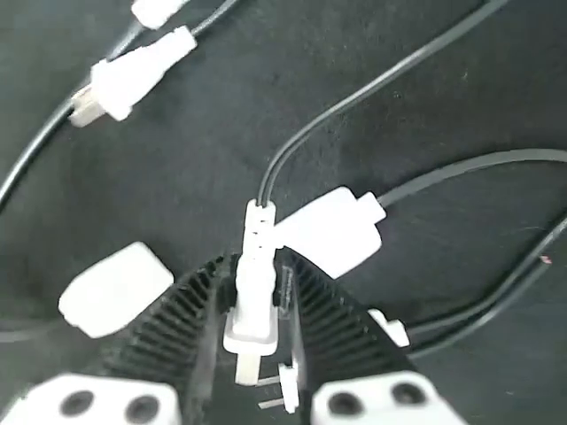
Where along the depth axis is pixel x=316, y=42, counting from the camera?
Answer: 15.1 centimeters
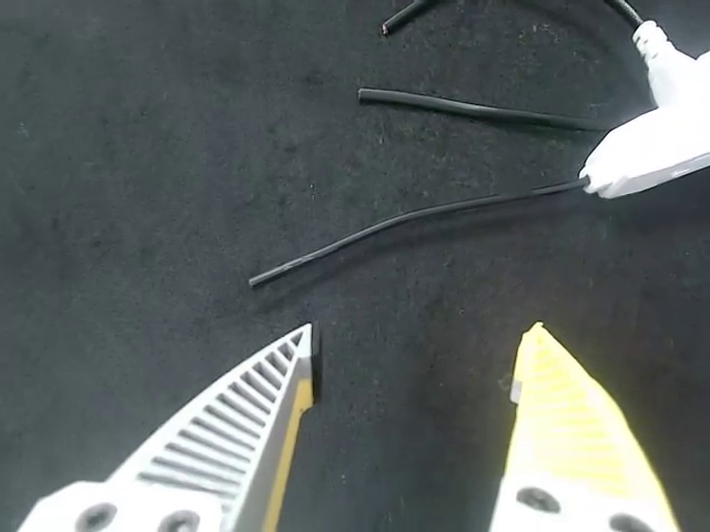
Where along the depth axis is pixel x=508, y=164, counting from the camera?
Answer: 20.0 centimeters
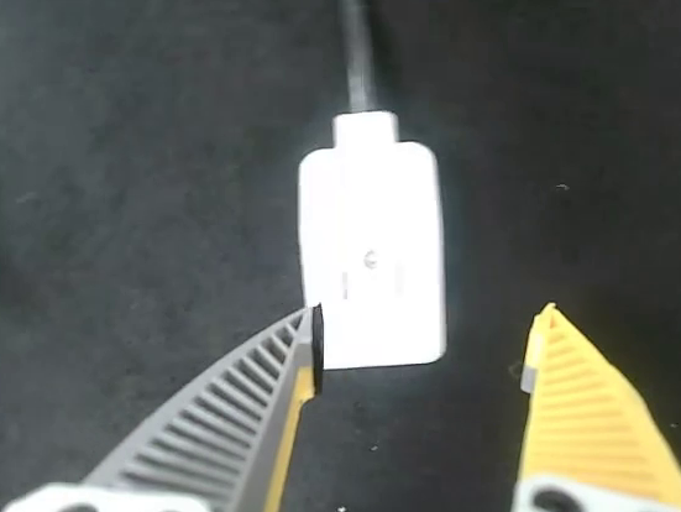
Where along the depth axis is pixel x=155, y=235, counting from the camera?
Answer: 14.3 centimeters
